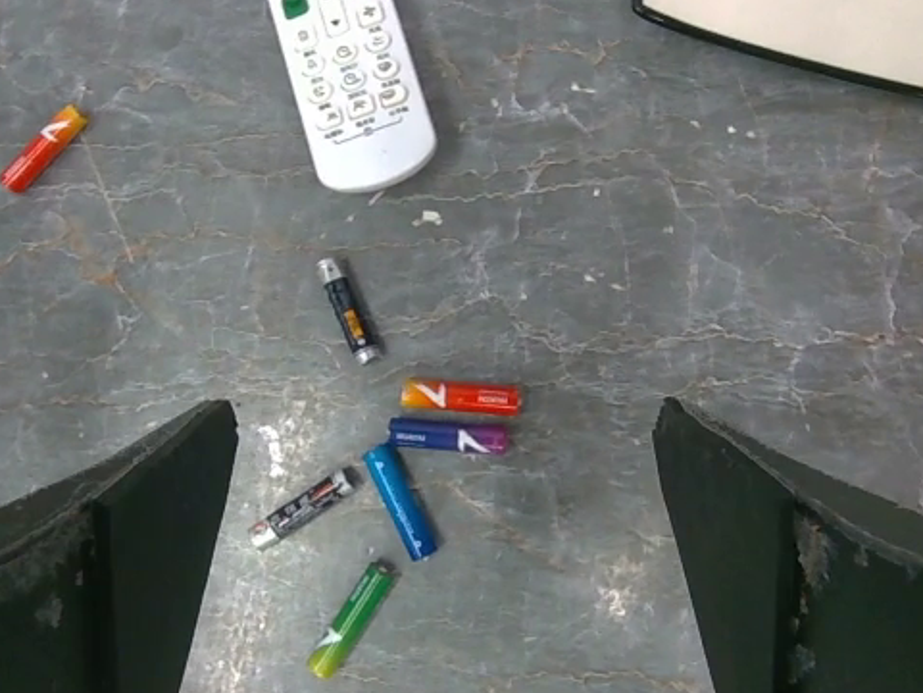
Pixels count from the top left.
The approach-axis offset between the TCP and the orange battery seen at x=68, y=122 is 17.7 cm.
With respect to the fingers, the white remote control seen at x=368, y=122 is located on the left.
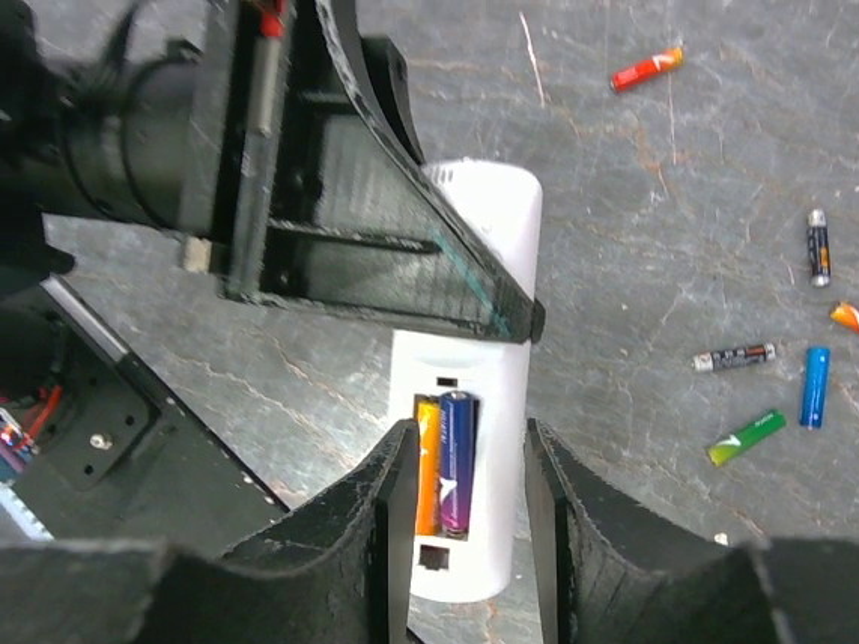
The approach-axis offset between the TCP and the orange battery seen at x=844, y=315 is 13.2 cm.
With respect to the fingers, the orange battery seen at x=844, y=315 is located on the right.
